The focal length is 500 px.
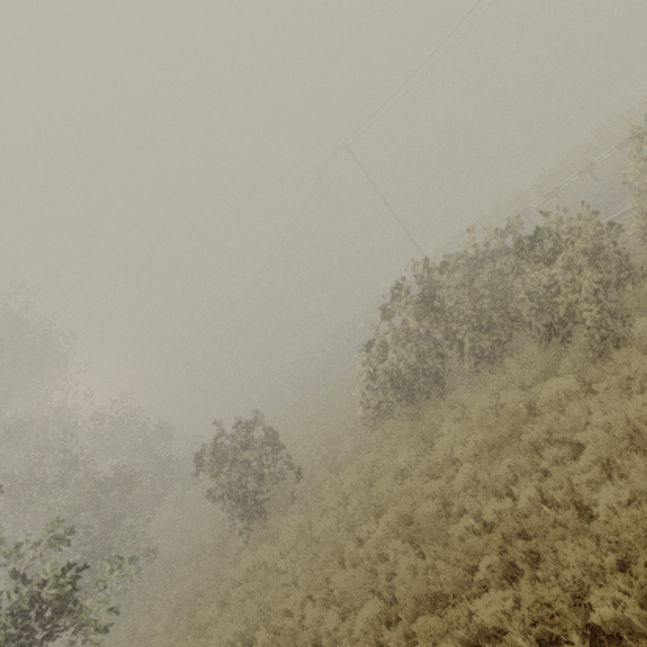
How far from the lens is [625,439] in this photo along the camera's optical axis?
6.63 m

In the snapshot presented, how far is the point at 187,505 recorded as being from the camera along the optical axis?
3274cm

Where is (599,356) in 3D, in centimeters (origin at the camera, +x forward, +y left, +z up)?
(912, -536, -64)

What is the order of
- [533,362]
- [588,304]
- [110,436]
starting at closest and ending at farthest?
[588,304] < [533,362] < [110,436]

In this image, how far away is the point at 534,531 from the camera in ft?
21.4

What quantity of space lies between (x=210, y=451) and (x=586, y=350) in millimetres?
12316

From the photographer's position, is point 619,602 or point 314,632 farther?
point 314,632

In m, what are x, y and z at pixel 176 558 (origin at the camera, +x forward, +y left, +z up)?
(21.59, 6.30, -10.28)

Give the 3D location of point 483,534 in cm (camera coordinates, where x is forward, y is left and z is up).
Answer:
(700, -242, -321)

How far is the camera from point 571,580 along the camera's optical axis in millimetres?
4911

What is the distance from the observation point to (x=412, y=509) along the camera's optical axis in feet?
31.7

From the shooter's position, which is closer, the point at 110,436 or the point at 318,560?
the point at 318,560

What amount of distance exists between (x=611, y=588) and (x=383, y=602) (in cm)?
410

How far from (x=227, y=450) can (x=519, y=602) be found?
12153mm

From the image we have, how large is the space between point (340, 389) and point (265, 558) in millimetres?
14405

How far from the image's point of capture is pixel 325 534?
41.0 ft

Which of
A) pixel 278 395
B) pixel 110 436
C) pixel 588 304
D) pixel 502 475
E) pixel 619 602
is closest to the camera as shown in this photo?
pixel 619 602

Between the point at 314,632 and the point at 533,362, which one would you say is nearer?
the point at 314,632

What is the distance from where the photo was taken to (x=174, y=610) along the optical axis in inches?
621

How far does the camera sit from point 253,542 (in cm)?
1503

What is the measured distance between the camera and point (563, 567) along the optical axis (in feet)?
18.2
